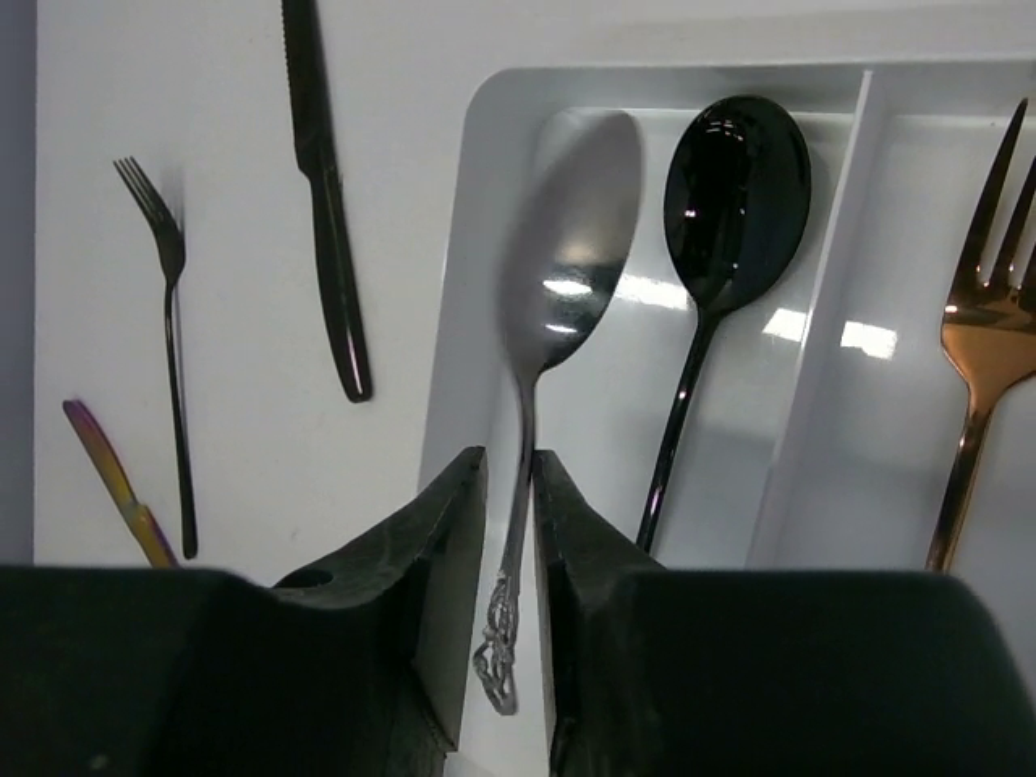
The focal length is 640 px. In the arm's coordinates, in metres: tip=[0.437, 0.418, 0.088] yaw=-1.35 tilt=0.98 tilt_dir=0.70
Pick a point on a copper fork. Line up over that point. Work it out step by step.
Copper fork: at (991, 316)
Spot straight below the gripper: (626, 437)
Gap right in the image ≈ 0.093 m
Gap up in the image ≈ 0.035 m
Image right, in the arm's axes = (cos(yaw), sin(yaw)) = (cos(-1.35), sin(-1.35)) = (0.219, -0.976)
Image up, in the arm's axes = (-sin(yaw), cos(yaw)) = (0.976, 0.219)
Move = gap right · image right + gap up · image up = 0.093 · (0.219, -0.976) + 0.035 · (0.976, 0.219) = (0.055, -0.083) m
New position = tip + move = (0.437, 0.418) + (0.055, -0.083) = (0.492, 0.335) m
Distance to move = √(0.055² + (-0.083)²) = 0.100 m
Lined up before the move (within 0.02 m)? 0.100 ≥ 0.02, so no
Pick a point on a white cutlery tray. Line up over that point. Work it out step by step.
White cutlery tray: at (821, 433)
Spot straight below the gripper: (626, 437)
Gap right in the image ≈ 0.057 m
Gap up in the image ≈ 0.006 m
Image right, in the arm's axes = (cos(yaw), sin(yaw)) = (cos(-1.35), sin(-1.35)) = (0.219, -0.976)
Image up, in the arm's axes = (-sin(yaw), cos(yaw)) = (0.976, 0.219)
Move = gap right · image right + gap up · image up = 0.057 · (0.219, -0.976) + 0.006 · (0.976, 0.219) = (0.018, -0.054) m
New position = tip + move = (0.437, 0.418) + (0.018, -0.054) = (0.455, 0.364) m
Distance to move = √(0.018² + (-0.054)²) = 0.057 m
Lined up before the move (within 0.02 m)? 0.057 ≥ 0.02, so no
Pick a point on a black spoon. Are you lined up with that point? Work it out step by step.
Black spoon: at (735, 211)
Spot straight below the gripper: (626, 437)
Gap right in the image ≈ 0.040 m
Gap up in the image ≈ 0.062 m
Image right, in the arm's axes = (cos(yaw), sin(yaw)) = (cos(-1.35), sin(-1.35)) = (0.219, -0.976)
Image up, in the arm's axes = (-sin(yaw), cos(yaw)) = (0.976, 0.219)
Move = gap right · image right + gap up · image up = 0.040 · (0.219, -0.976) + 0.062 · (0.976, 0.219) = (0.069, -0.025) m
New position = tip + move = (0.437, 0.418) + (0.069, -0.025) = (0.506, 0.393) m
Distance to move = √(0.069² + (-0.025)²) = 0.073 m
Lined up (within 0.02 m)? 0.073 ≥ 0.02, so no
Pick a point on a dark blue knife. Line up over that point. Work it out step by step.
Dark blue knife: at (308, 73)
Spot straight below the gripper: (626, 437)
Gap right in the image ≈ -0.142 m
Gap up in the image ≈ 0.144 m
Image right, in the arm's axes = (cos(yaw), sin(yaw)) = (cos(-1.35), sin(-1.35)) = (0.219, -0.976)
Image up, in the arm's axes = (-sin(yaw), cos(yaw)) = (0.976, 0.219)
Move = gap right · image right + gap up · image up = -0.142 · (0.219, -0.976) + 0.144 · (0.976, 0.219) = (0.109, 0.170) m
New position = tip + move = (0.437, 0.418) + (0.109, 0.170) = (0.546, 0.588) m
Distance to move = √(0.109² + 0.170²) = 0.202 m
Lined up before the move (within 0.02 m)? 0.202 ≥ 0.02, so no
